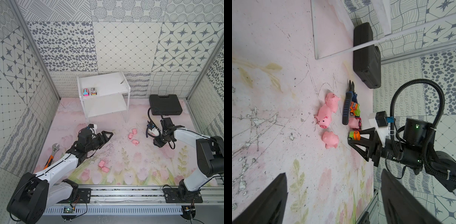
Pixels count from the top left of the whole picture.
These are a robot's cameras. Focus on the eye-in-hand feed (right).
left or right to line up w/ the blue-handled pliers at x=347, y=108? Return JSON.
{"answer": "right"}
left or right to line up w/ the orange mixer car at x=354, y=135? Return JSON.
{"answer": "right"}
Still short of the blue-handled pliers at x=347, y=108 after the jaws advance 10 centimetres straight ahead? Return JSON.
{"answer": true}
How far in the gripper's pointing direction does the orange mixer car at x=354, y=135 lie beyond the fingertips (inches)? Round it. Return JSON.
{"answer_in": 11}
